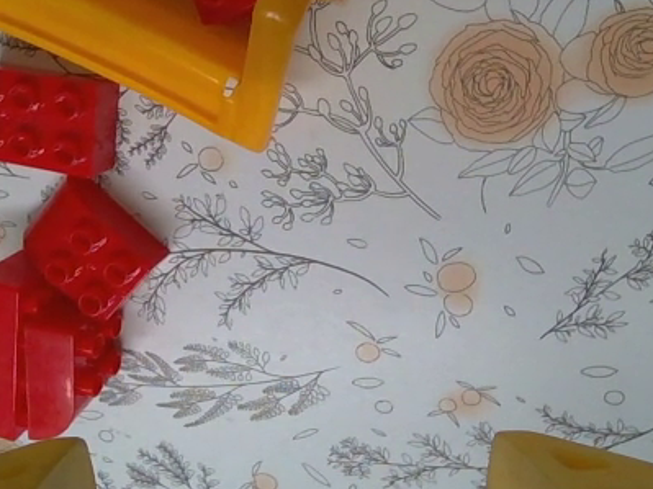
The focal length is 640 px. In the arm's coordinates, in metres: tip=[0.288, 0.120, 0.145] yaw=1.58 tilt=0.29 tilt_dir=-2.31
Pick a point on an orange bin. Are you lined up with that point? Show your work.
Orange bin: pixel (82, 8)
Going straight down, the gripper lands at: (368, 231)
Gap right in the picture ≈ -0.075 m
Gap up in the picture ≈ 0.073 m
Picture right, in the arm's axes = (cos(yaw), sin(yaw)) = (cos(1.58), sin(1.58)) = (-0.009, 1.000)
Picture up, in the arm's axes = (-sin(yaw), cos(yaw)) = (-1.000, -0.009)
Move = gap right × picture right + gap up × picture up = -0.075 × (-0.009, 1.000) + 0.073 × (-1.000, -0.009) = (-0.072, -0.076) m
Target = tip + move = (0.288, 0.120) + (-0.072, -0.076) = (0.216, 0.044) m
Length of the move = √((-0.072)² + (-0.076)²) = 0.105 m
Lined up (within 0.02 m)? 0.105 ≥ 0.02, so no
